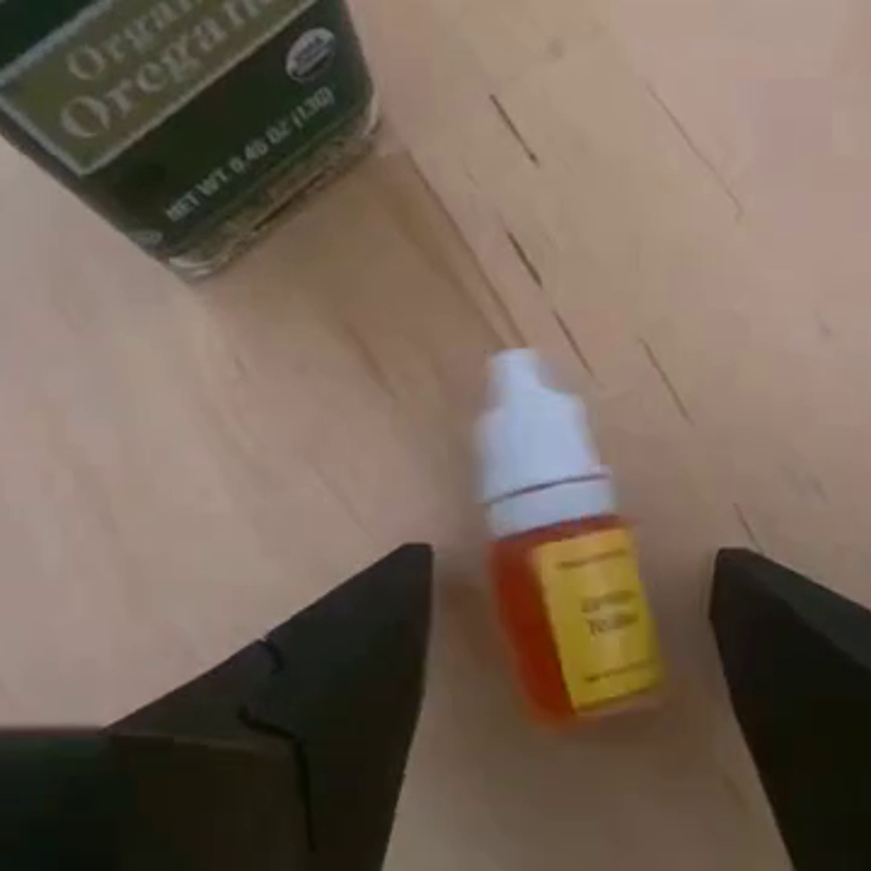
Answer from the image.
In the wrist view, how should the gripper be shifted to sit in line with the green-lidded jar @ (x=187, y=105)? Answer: 1.9 inches left and 2.4 inches up
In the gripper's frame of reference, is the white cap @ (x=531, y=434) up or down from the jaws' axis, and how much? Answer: 0.8 inches up
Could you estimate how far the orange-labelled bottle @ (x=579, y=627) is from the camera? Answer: 3.7 inches
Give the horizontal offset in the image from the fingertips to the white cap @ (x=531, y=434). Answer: 0.3 inches left
